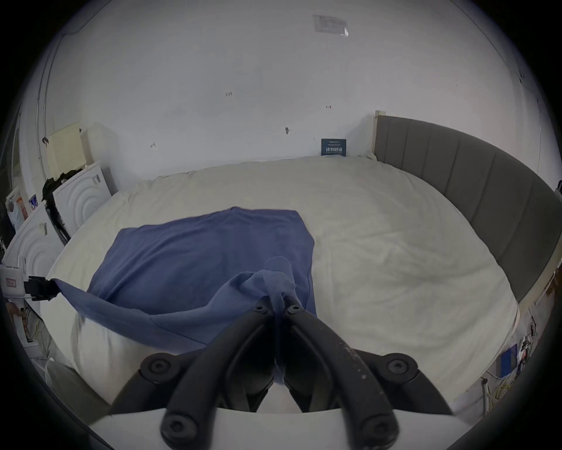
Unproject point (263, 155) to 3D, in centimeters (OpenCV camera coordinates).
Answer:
(-11.8, -46.0, 102.9)

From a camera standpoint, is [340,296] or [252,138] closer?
[340,296]

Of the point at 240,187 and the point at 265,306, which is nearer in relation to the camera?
the point at 265,306

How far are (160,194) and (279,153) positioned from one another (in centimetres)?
75.9

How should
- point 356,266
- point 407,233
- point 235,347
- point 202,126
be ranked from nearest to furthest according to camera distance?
point 235,347 → point 356,266 → point 407,233 → point 202,126

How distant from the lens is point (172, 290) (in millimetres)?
273

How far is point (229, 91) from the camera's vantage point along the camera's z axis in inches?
30.26

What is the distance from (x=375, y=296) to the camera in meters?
0.246

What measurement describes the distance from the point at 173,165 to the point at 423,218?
1430 mm

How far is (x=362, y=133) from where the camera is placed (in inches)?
37.33

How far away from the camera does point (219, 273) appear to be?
31.3 cm

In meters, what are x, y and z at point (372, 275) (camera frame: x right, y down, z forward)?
(0.175, 0.096, 0.280)

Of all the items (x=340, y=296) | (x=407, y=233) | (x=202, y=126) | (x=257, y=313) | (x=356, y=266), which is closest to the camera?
(x=257, y=313)

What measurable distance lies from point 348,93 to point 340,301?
1.165 m

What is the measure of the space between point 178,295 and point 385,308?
1.253ft

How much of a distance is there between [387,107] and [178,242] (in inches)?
55.46

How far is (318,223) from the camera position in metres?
0.418

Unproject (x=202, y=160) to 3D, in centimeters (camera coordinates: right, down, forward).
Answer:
(-54.5, -44.8, 101.4)

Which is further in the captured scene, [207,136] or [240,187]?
[207,136]

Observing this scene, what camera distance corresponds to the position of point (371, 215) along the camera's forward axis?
0.421 metres

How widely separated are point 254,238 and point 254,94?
3.032 feet

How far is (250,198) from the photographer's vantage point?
0.550 m

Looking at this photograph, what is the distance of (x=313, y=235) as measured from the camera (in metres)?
0.383
